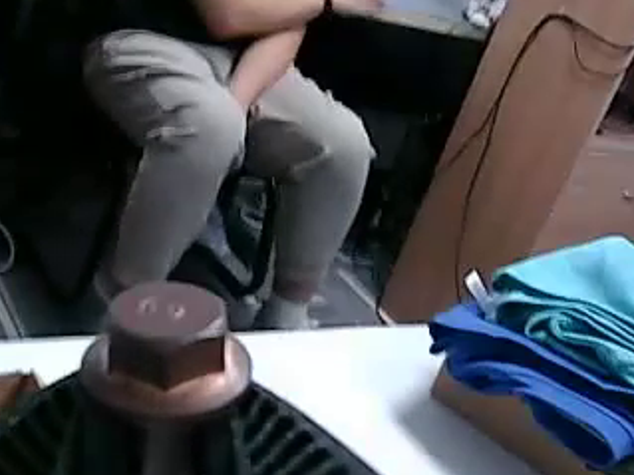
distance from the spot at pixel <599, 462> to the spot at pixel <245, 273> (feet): 4.5
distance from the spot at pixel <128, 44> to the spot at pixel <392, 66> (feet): 2.8
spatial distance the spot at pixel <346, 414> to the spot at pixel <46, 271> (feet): 3.9
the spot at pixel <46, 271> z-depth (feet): 5.2
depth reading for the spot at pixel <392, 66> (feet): 6.9
